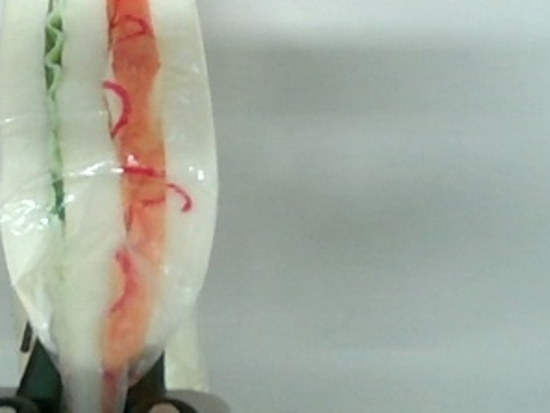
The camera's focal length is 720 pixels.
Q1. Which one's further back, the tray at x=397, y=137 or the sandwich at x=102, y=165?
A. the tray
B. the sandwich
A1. A

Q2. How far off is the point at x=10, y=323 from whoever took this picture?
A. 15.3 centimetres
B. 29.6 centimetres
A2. B

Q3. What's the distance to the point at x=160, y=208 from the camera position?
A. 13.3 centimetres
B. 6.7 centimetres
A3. A

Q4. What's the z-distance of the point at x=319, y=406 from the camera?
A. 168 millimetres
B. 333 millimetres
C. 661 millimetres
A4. B

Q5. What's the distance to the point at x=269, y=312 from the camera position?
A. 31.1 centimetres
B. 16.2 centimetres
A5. A

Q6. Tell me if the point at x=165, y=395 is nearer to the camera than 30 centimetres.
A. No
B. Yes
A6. B

